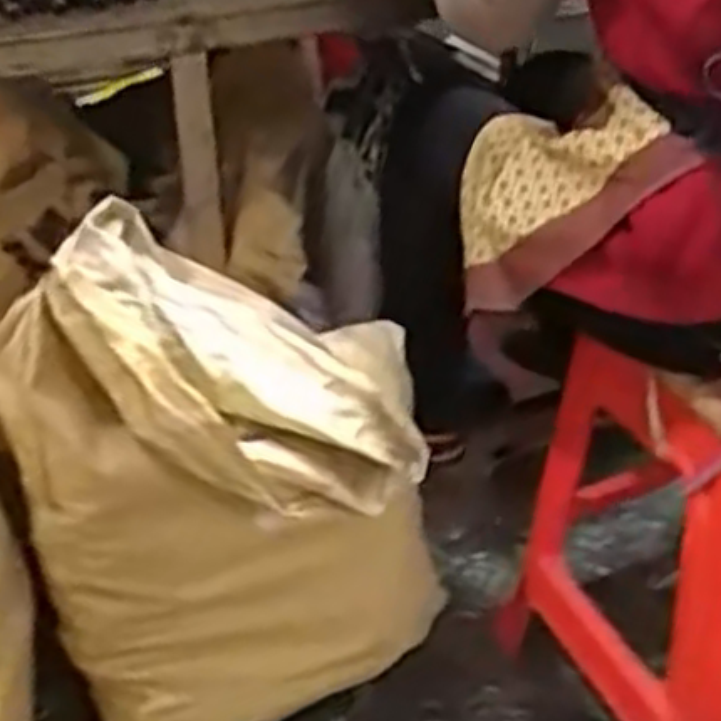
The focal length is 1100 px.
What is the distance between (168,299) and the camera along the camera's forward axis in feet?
3.388

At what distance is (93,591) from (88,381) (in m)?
0.227

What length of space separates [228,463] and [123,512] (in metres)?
0.172

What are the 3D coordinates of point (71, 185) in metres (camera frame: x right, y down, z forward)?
(-0.343, -0.211, 1.339)

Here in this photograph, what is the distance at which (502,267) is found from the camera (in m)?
1.023

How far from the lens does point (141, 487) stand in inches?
42.07

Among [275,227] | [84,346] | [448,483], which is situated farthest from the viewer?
[448,483]

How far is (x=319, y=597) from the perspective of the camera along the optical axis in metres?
1.230

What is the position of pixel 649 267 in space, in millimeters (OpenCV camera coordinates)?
(240, -76, 893)

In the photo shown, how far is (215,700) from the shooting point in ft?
4.012

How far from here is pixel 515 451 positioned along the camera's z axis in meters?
1.577

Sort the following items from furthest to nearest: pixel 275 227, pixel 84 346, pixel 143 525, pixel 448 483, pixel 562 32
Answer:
pixel 448 483 → pixel 275 227 → pixel 143 525 → pixel 84 346 → pixel 562 32

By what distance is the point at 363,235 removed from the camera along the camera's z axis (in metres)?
1.505

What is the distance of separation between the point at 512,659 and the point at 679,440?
0.445m

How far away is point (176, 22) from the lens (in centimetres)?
103.7

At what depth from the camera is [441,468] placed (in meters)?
1.478

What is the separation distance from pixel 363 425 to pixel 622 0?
45.1 centimetres

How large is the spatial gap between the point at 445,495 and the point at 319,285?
35.0 centimetres

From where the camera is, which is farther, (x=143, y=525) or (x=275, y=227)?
(x=275, y=227)

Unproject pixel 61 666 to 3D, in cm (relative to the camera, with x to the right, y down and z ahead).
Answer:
(-31.4, 32.0, 126.6)

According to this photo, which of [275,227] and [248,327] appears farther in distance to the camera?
[275,227]

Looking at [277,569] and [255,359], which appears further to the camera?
[277,569]

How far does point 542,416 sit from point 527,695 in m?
0.413
